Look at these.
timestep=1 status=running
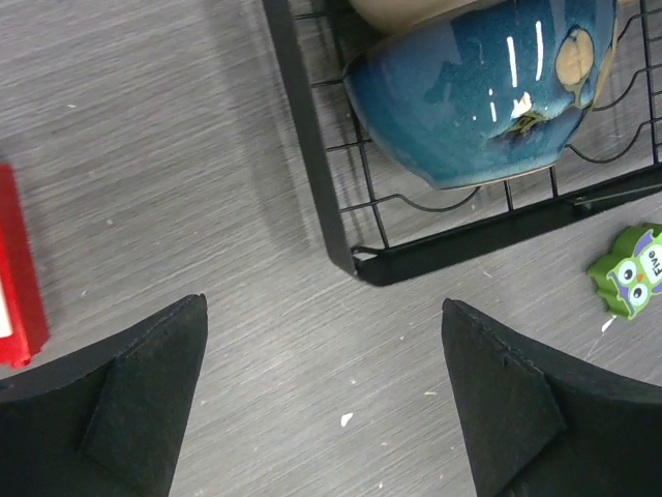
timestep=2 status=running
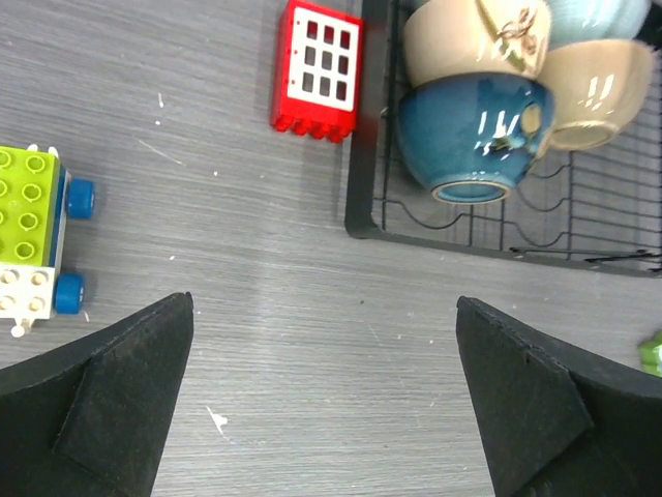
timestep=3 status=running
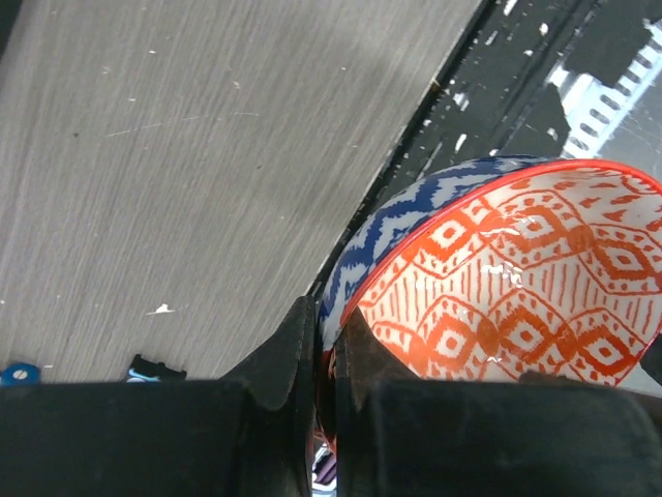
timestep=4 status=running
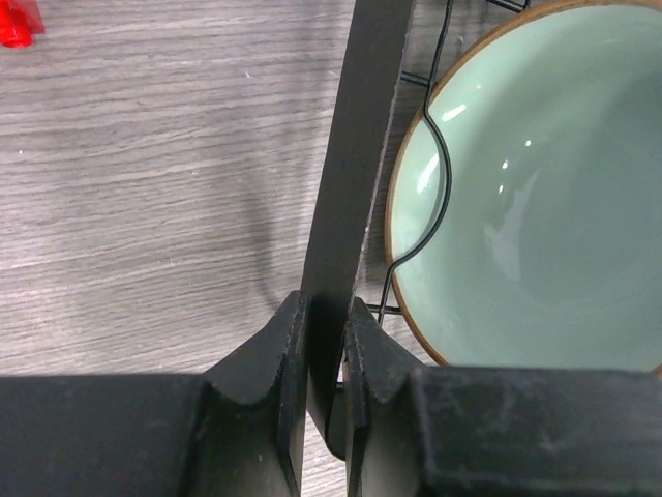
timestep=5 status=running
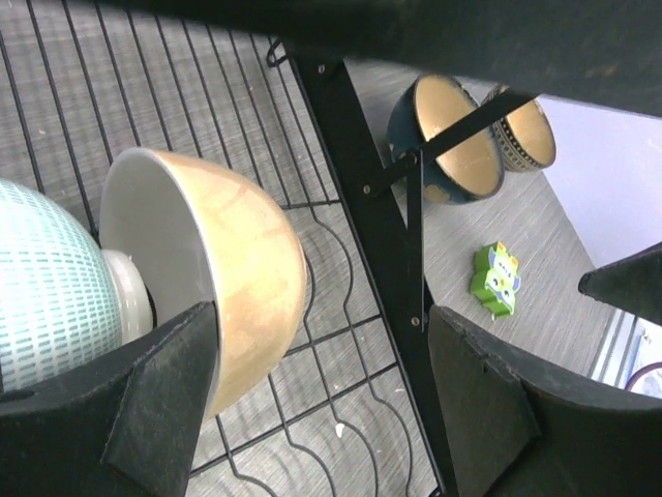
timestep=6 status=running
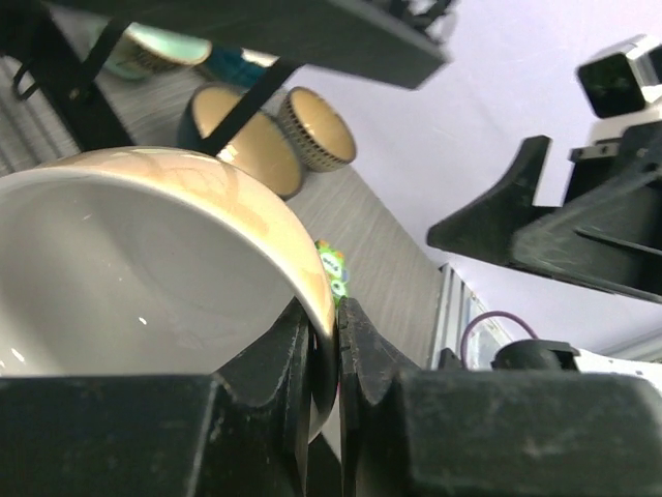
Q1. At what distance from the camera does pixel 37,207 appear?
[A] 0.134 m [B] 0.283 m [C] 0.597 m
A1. A

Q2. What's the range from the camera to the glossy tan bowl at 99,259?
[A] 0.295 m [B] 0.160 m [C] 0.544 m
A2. B

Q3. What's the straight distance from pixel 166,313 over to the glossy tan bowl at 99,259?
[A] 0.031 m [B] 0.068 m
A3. A

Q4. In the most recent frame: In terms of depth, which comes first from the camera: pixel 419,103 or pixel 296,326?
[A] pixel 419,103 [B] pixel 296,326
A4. B

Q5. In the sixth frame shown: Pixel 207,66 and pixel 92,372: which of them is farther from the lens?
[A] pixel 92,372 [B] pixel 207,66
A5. B

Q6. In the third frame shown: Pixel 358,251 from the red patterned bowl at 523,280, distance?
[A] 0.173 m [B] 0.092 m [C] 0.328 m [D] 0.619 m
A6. B

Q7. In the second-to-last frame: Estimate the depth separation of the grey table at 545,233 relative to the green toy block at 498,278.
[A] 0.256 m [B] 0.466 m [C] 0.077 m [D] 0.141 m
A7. D

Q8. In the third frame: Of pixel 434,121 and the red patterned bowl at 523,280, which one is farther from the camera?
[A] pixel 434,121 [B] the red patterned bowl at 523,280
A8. A

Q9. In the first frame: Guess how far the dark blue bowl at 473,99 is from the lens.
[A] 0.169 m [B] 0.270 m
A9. A

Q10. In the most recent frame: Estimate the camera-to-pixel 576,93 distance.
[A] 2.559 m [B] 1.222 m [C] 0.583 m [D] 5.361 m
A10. C

